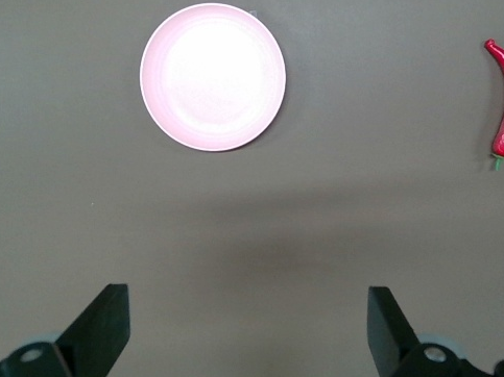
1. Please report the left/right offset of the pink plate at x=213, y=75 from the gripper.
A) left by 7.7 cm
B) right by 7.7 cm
A)
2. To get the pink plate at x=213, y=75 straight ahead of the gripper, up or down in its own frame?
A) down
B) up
B)
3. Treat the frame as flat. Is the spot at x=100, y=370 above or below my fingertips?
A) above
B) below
B)
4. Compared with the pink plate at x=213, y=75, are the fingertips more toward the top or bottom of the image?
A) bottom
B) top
A)
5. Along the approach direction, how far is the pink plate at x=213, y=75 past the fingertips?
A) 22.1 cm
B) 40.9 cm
B)
